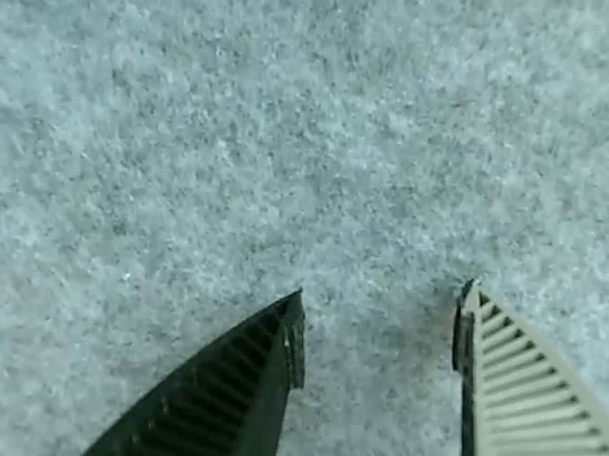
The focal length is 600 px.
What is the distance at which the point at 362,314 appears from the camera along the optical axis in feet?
0.420

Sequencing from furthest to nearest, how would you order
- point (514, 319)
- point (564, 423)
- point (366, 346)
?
point (366, 346), point (514, 319), point (564, 423)

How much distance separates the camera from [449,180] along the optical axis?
119 mm

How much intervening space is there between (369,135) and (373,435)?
0.066 meters

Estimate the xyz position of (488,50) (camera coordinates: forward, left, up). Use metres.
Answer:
(0.113, -0.035, 0.034)

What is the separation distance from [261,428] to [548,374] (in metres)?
0.048

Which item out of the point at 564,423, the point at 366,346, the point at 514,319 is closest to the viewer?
the point at 564,423

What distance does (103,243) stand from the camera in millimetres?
132

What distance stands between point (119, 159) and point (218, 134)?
0.022 m

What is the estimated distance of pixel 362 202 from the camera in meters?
0.123

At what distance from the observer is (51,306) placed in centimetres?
13.8

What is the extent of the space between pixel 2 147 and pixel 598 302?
0.128m

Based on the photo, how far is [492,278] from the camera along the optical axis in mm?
122

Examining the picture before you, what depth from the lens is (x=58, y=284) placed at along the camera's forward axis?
0.136 m

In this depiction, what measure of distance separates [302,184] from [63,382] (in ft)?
0.237

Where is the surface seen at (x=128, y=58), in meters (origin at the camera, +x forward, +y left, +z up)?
(0.123, 0.035, 0.034)

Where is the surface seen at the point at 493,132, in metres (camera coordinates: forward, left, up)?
(0.116, -0.037, 0.019)

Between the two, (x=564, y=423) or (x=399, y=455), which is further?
(x=399, y=455)

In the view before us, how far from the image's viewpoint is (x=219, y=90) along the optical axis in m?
0.122

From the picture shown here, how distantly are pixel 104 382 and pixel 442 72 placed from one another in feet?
0.328

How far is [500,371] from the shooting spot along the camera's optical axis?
0.315 feet
